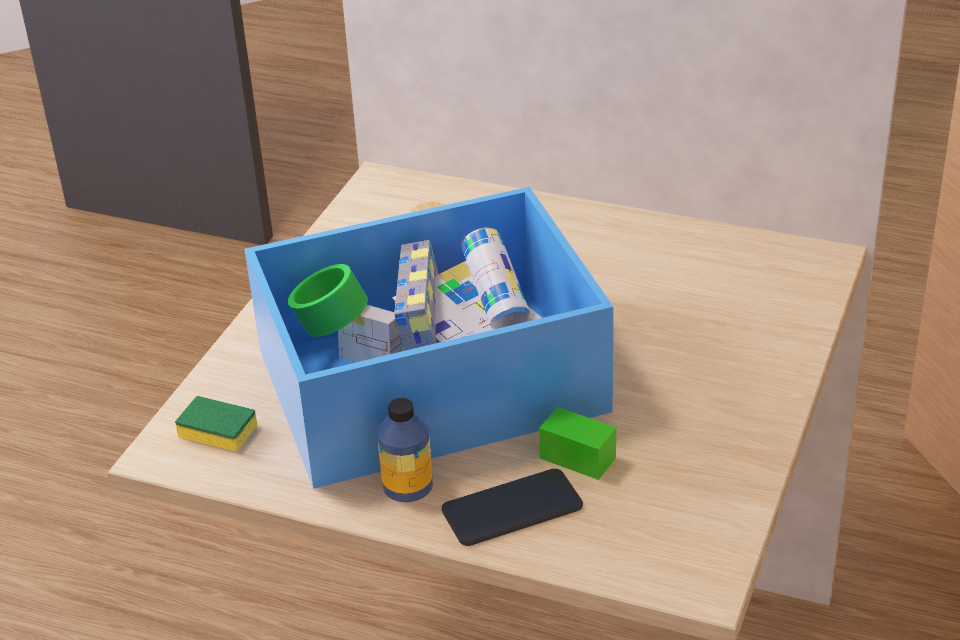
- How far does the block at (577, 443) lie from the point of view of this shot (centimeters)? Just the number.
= 200
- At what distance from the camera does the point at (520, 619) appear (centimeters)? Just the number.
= 284
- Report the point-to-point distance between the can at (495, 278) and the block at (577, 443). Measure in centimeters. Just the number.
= 24
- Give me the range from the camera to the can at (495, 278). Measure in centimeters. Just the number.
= 207
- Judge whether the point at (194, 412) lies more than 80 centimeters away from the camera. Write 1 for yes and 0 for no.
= 1
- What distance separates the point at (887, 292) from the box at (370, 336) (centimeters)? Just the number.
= 176
